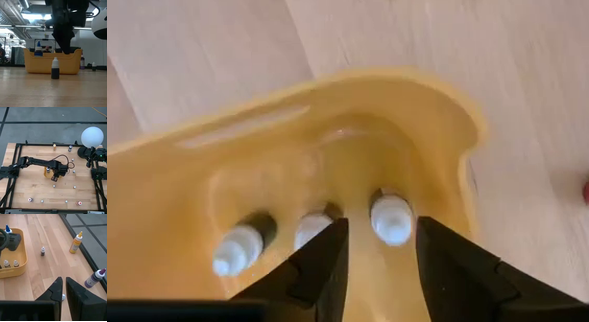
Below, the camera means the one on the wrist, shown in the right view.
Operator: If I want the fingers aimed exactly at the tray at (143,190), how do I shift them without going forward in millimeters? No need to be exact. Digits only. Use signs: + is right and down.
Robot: [-94, -3]
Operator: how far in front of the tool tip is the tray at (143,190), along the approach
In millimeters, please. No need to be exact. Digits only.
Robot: 26
